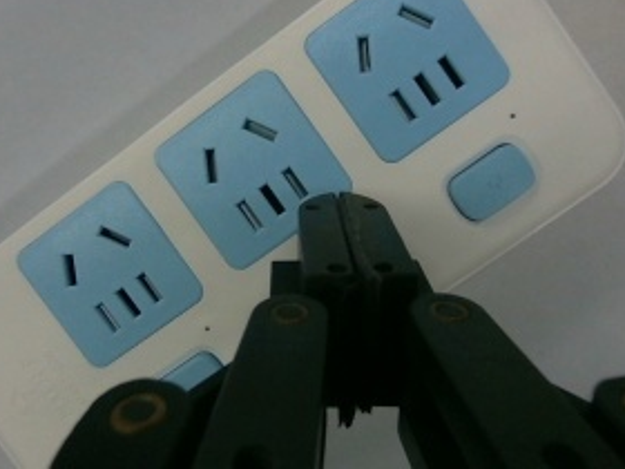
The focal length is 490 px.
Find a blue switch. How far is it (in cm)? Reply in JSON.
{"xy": [494, 182], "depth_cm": 10.7}
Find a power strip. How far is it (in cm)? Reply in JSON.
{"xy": [422, 99], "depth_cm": 10.7}
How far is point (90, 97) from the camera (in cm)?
14.0
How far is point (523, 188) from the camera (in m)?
0.107
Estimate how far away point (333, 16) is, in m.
0.107
